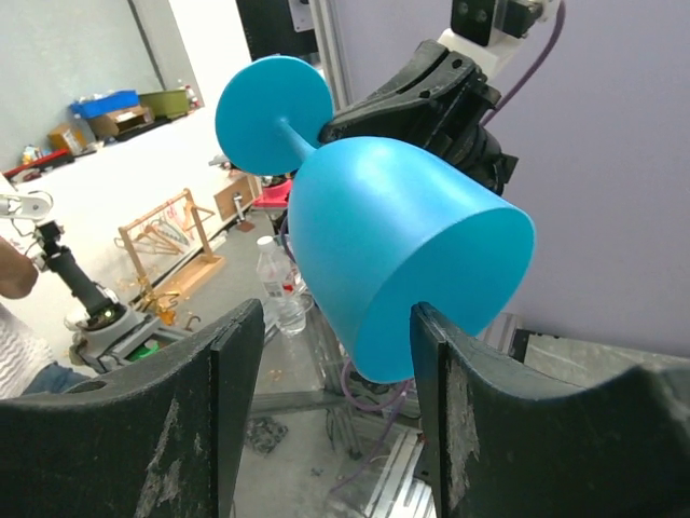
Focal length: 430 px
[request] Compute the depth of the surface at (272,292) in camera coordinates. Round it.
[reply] 89 centimetres
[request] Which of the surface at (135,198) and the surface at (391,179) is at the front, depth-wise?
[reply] The surface at (391,179)
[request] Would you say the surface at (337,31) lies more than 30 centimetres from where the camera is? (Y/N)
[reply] Y
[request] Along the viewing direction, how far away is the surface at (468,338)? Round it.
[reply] 10 centimetres
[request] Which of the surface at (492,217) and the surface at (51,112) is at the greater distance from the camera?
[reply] The surface at (51,112)
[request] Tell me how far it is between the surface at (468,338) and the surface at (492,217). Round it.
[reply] 5 centimetres
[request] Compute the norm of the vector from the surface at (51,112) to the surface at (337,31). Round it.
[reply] 260 centimetres
